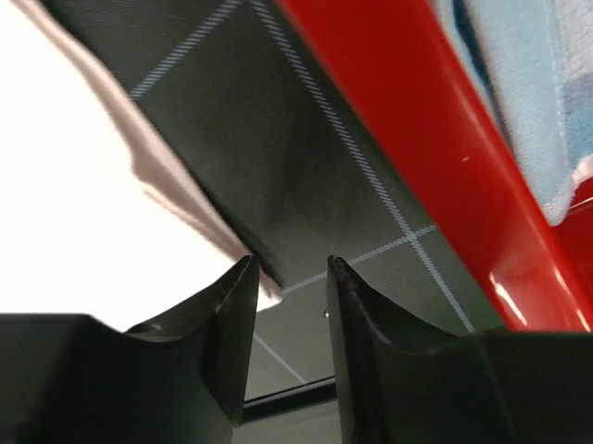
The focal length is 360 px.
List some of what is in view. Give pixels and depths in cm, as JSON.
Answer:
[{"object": "light-blue towel", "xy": [528, 75], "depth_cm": 8.1}]

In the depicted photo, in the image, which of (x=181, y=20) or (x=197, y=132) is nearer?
(x=181, y=20)

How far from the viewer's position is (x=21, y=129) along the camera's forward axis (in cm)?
15.0

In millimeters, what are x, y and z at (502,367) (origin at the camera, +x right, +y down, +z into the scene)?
(18, 13, 32)

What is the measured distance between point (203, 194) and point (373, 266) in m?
0.082

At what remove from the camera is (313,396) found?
23.0 centimetres

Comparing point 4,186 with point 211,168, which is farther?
point 4,186

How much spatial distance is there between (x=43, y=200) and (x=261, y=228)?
10.6 centimetres

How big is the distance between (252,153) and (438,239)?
8.4 centimetres

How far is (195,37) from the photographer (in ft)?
0.395

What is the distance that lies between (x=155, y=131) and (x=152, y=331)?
0.097 metres

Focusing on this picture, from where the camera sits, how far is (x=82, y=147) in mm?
151

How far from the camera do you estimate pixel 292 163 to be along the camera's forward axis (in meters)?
0.141

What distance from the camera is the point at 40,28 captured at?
0.413ft

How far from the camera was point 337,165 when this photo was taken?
139mm

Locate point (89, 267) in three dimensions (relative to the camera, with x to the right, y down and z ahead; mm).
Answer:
(-112, 25, 193)

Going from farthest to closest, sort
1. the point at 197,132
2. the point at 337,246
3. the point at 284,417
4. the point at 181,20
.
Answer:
the point at 284,417, the point at 337,246, the point at 197,132, the point at 181,20

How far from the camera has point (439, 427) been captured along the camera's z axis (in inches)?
1.74
